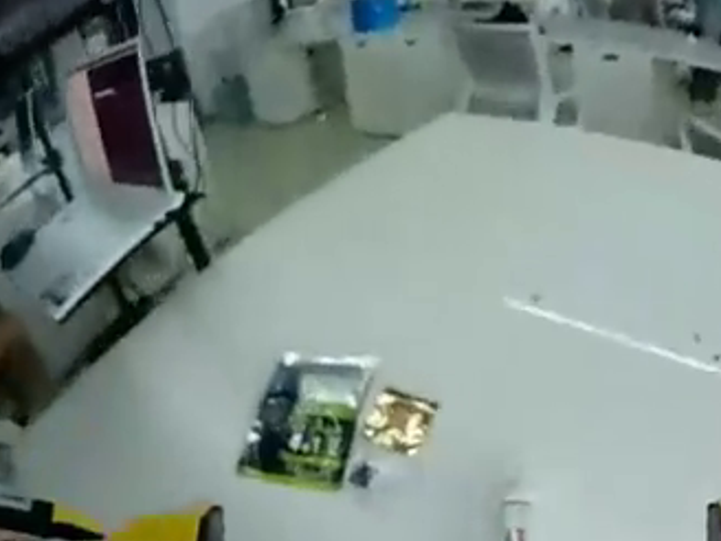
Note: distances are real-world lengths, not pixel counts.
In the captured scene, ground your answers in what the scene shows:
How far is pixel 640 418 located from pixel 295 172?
8.788ft

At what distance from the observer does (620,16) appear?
3.18 metres

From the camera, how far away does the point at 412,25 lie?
2.76 metres

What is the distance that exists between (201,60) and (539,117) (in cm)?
325.9

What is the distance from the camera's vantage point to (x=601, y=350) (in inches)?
17.23

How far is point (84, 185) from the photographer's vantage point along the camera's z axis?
0.79 metres

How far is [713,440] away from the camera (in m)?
0.32

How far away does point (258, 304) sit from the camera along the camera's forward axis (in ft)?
2.07

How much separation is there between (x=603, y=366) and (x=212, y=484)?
417mm

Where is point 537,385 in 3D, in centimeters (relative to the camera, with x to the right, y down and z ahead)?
(17.2, 11.4, 42.5)

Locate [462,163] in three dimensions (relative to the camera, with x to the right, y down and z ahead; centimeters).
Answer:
(18.9, -20.6, 86.0)

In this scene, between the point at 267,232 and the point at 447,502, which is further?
the point at 267,232

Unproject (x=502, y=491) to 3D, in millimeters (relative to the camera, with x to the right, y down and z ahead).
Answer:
(112, 186, 345)

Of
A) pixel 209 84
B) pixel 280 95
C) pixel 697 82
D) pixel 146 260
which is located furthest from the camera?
pixel 209 84

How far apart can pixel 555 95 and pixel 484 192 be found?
129.5cm

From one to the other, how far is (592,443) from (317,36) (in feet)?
10.88

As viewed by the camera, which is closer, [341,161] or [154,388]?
[154,388]

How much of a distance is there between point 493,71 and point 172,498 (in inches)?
76.45

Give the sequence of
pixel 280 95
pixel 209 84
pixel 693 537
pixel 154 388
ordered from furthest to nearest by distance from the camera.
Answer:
1. pixel 209 84
2. pixel 280 95
3. pixel 154 388
4. pixel 693 537

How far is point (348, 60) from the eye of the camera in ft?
9.31

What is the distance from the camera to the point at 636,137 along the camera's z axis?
1.95m

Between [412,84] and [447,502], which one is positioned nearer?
[447,502]

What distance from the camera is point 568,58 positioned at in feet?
6.43
